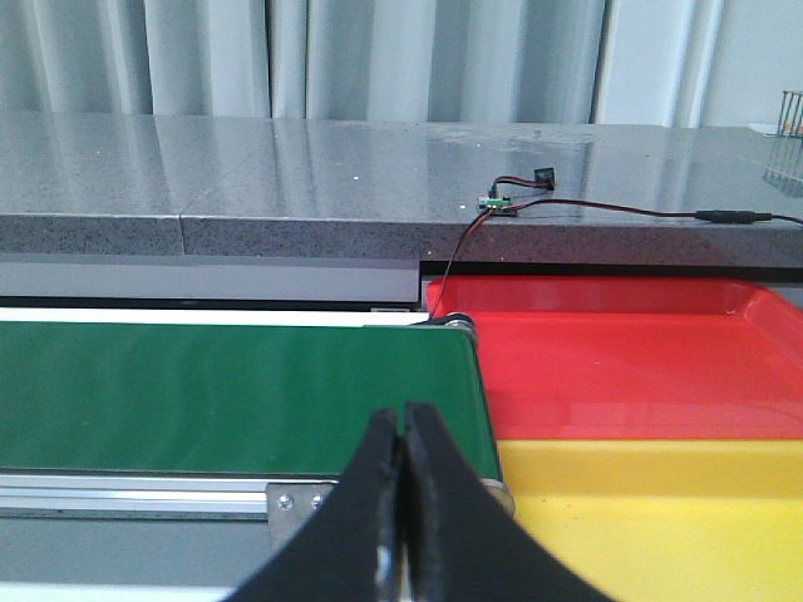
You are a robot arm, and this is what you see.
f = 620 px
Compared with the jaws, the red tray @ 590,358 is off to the right.
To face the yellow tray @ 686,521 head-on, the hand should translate 16.0 cm right and 17.8 cm down.
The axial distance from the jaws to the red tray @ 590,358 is 37.7 cm.
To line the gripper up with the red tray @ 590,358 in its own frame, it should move 15.9 cm right and 17.2 cm down.
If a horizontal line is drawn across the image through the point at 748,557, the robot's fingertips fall above it.
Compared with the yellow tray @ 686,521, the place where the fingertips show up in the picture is higher.
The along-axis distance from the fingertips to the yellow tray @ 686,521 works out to 18.8 cm.
